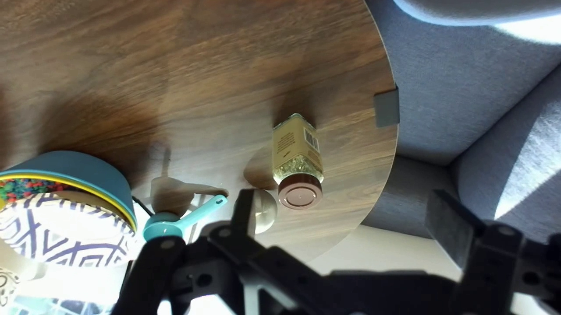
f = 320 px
- If the robot turns its camera a little to the right, does the yellow bowl near (44, 177) move toward the middle of the view?
- No
- If the frame stays fixed, which way must the picture move to put the yellow bowl near (44, 177) in the centre, right or left?
- Right
